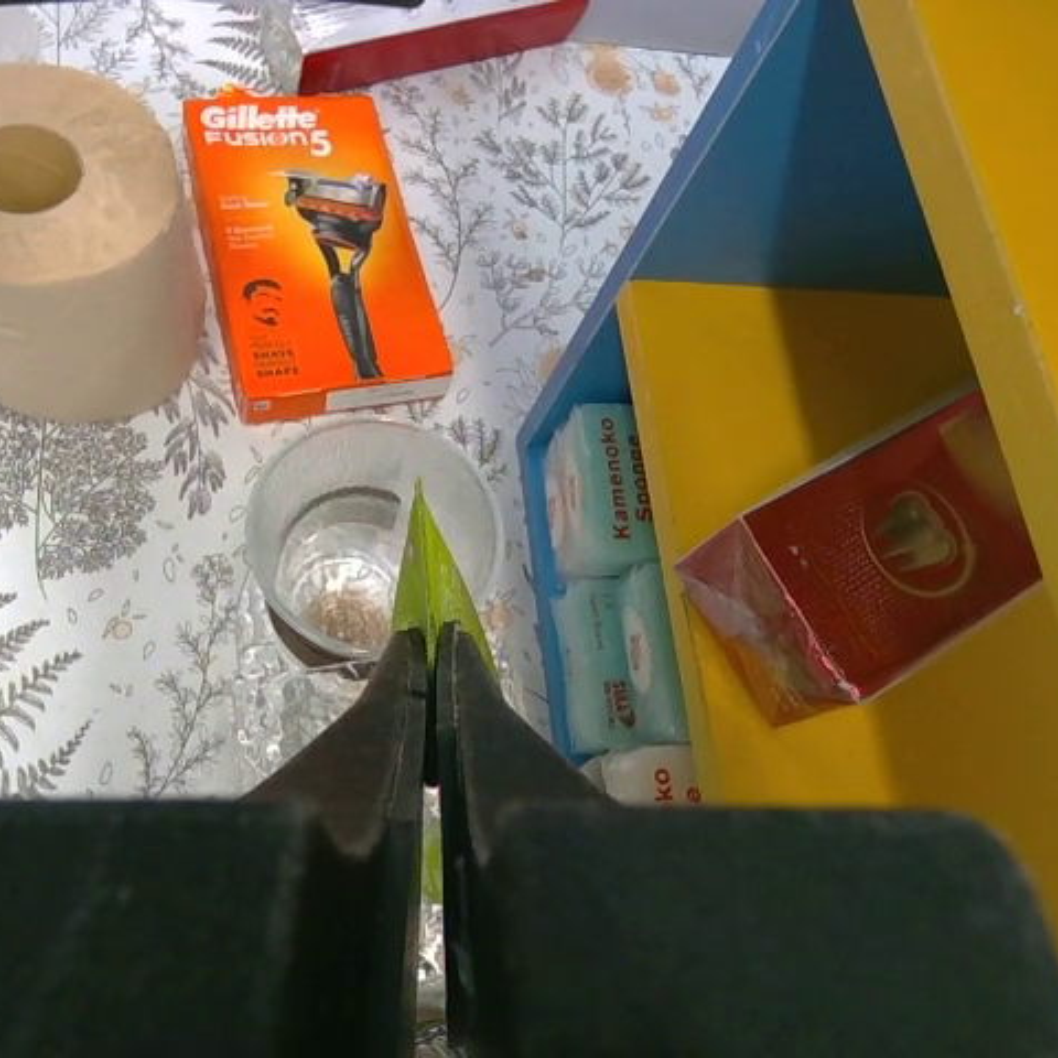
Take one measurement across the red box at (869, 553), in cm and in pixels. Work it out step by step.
Physical size ≈ 5.4 cm
Edges: (819, 470), (931, 653)
Size in pixels = √((931 - 819)² + (653 - 470)²) = 215 px
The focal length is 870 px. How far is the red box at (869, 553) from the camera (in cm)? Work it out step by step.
Distance from the camera = focal length · physical size / size in pixels = 870 · 5.4 / 215 = 21.9 cm
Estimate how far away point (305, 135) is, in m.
0.447
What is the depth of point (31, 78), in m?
0.322
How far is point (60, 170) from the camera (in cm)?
32.7
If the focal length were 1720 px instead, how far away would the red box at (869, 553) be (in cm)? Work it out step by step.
Distance from the camera = focal length · physical size / size in pixels = 1720 · 5.4 / 215 = 43.2 cm
